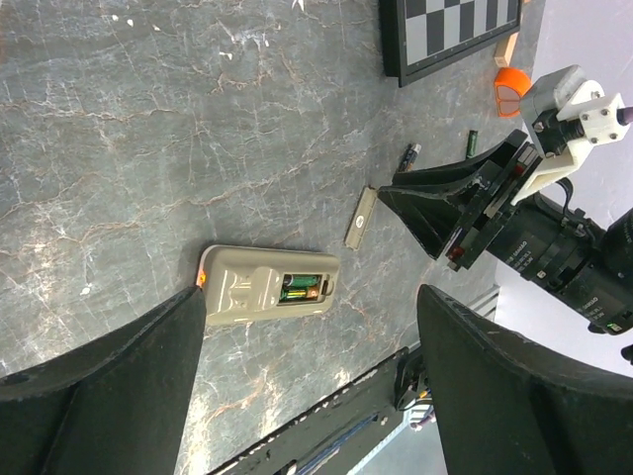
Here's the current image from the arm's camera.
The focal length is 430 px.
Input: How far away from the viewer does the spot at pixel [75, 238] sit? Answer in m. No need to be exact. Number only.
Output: 0.20
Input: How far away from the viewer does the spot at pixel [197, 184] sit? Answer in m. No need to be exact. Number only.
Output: 0.25
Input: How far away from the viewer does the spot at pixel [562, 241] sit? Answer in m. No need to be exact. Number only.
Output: 0.29
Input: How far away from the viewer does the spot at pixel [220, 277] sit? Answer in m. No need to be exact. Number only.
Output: 0.25
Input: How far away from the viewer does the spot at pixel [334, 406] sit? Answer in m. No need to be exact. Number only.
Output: 0.43
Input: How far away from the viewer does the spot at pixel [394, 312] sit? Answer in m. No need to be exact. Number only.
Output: 0.49
